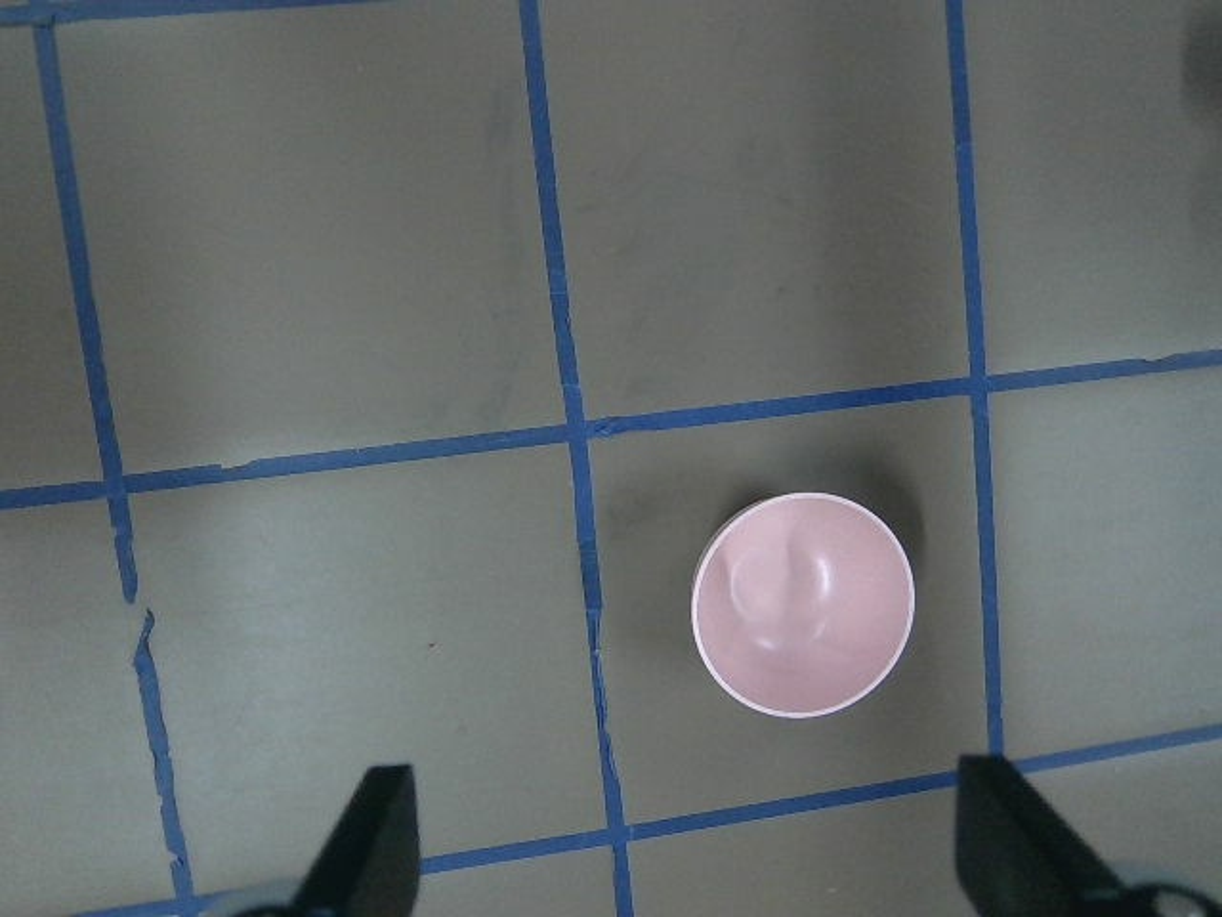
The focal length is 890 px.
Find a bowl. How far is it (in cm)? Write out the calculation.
Pixel: (802, 604)
Endpoints: (803, 493), (803, 717)
Size in the image = 717 - 493 = 224 px
Actual size ≈ 12.0 cm
Depth = focal length × actual size / size in the image = 890 × 12.0 / 224 = 47.7 cm
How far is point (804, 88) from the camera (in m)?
0.484
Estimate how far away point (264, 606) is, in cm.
47.7
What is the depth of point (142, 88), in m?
0.445
